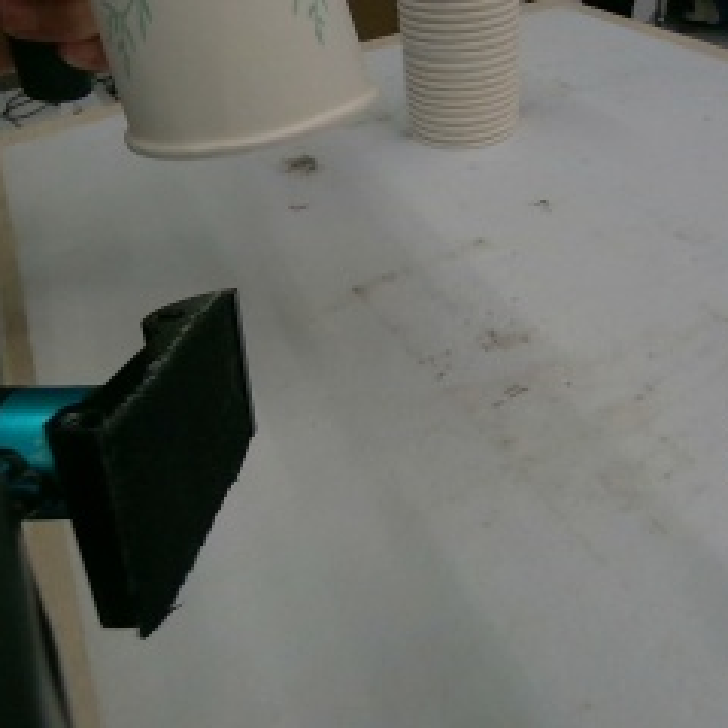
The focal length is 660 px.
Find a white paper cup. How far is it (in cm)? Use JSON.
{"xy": [241, 71], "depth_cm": 14.9}
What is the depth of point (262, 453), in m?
0.24
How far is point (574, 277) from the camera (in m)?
0.30
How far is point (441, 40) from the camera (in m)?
0.37
